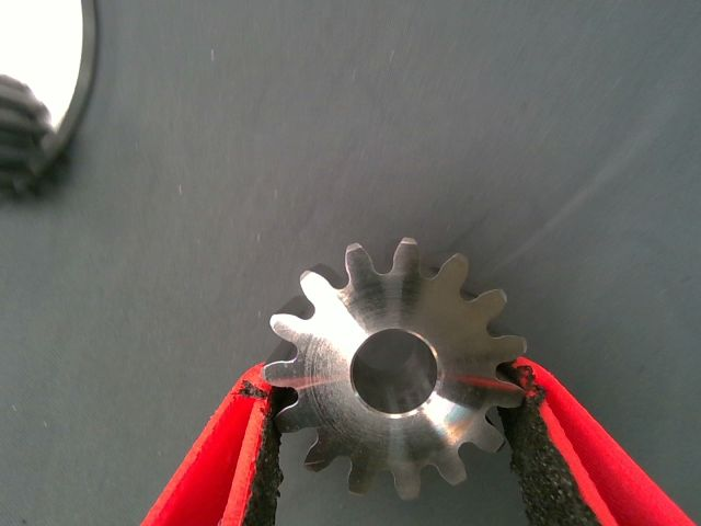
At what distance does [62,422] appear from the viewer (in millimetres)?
157

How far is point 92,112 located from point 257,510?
0.448ft

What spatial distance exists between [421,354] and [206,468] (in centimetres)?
4.1

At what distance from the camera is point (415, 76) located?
5.50 inches

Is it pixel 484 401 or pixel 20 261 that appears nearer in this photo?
pixel 484 401

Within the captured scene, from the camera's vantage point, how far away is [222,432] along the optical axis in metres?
0.070

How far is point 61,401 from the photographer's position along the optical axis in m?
0.155

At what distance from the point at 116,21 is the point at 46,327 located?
109 mm

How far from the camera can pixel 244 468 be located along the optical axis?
0.209ft

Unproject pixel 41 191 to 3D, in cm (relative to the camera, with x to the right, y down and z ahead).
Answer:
(-10.9, -2.3, 14.3)

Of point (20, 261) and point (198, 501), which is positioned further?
point (20, 261)

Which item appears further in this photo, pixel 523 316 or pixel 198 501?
pixel 523 316

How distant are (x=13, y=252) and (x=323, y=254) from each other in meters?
0.109

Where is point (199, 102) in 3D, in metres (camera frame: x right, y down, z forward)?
(-0.053, -0.052, 0.140)

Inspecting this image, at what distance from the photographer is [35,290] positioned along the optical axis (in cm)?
14.8

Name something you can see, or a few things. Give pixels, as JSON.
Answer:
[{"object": "larger gear", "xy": [394, 374]}]

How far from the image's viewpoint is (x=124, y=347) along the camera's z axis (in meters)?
0.152

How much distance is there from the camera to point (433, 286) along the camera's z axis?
77 mm
